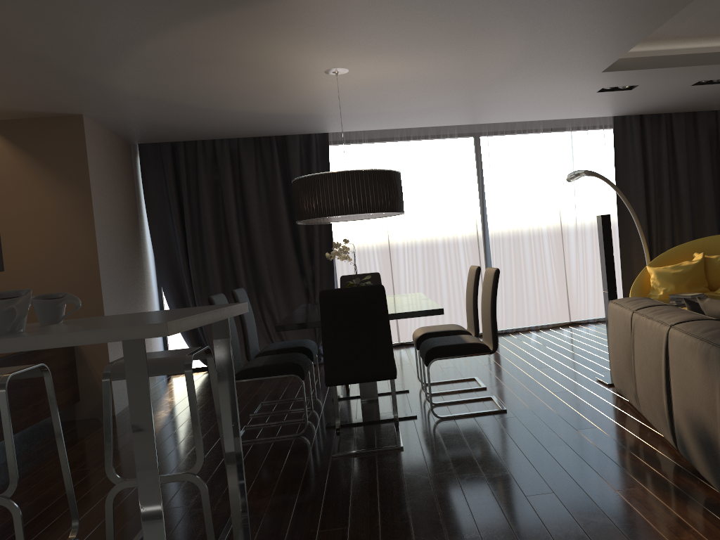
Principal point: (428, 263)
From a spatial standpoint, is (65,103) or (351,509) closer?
(351,509)

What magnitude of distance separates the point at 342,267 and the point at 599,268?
3255 mm

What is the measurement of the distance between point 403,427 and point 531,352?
8.26 ft

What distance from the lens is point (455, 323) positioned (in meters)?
7.53

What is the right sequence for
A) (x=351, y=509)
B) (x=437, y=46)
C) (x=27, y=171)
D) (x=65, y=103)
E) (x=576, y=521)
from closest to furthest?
(x=576, y=521) < (x=351, y=509) < (x=437, y=46) < (x=65, y=103) < (x=27, y=171)

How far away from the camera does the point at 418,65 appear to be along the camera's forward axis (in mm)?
4601

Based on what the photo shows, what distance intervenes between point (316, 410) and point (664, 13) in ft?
12.0

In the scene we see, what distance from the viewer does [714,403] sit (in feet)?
7.95

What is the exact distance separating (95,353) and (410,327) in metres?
3.44

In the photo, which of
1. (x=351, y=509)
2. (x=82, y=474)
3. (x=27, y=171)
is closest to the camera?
(x=351, y=509)

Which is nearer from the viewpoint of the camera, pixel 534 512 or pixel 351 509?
pixel 534 512

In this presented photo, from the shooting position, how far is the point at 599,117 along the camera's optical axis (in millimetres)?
7869

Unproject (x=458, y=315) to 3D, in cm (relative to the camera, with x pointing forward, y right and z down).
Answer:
(753, 37, 63)

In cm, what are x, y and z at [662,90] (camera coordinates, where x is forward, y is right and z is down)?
(621, 236, -174)

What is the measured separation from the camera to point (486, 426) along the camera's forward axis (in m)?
3.86

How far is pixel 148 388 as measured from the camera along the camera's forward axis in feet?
5.83

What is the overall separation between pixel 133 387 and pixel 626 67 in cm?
481

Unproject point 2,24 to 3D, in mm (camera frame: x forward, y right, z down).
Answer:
(3208, -2206, -1239)

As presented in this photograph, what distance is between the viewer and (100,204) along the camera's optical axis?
5299 mm

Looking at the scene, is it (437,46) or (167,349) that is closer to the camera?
(437,46)

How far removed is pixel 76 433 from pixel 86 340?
3.51 m

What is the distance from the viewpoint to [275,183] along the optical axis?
6.88 meters

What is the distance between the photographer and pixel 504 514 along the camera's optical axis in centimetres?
260
